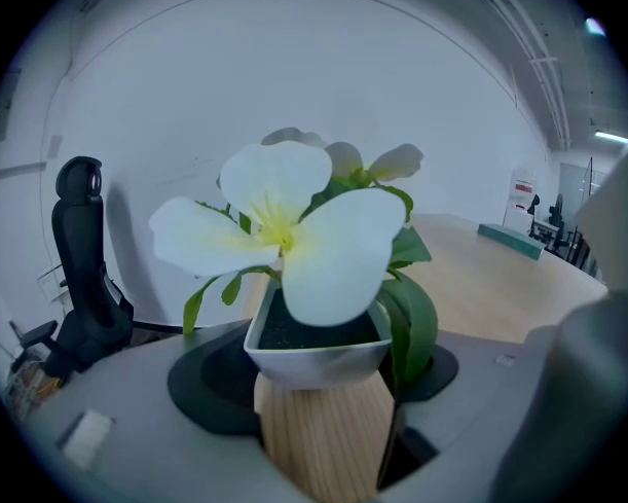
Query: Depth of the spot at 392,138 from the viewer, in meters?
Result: 0.562 m
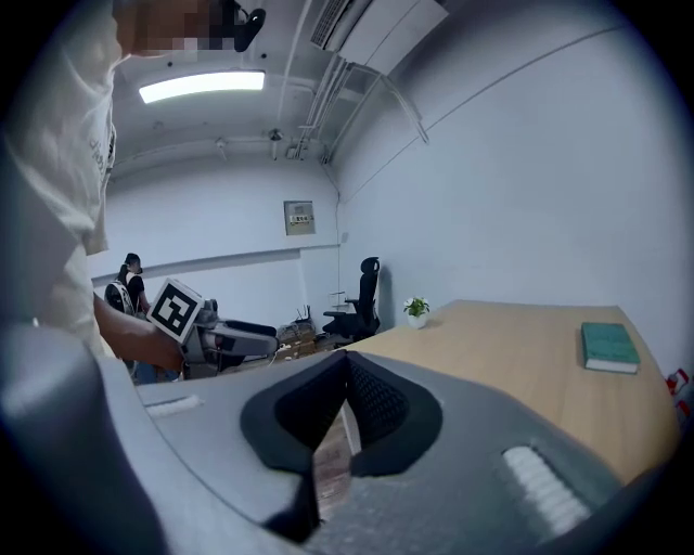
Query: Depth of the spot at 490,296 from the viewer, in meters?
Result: 0.839 m
